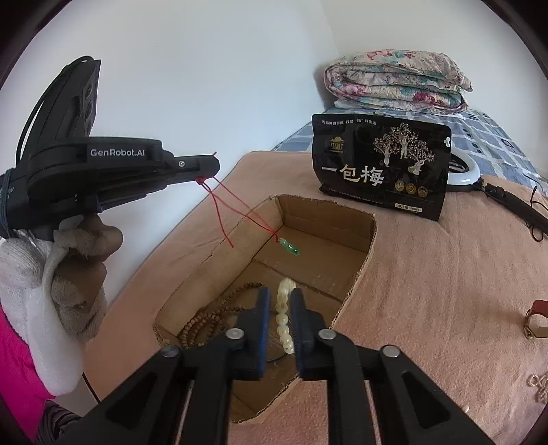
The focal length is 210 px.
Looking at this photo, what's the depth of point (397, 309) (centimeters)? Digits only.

20.1

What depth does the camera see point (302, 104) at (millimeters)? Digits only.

789

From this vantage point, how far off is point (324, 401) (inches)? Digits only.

6.2

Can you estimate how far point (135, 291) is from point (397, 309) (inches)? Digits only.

17.6

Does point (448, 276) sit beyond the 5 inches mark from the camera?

Yes

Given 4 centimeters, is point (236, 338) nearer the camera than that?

No

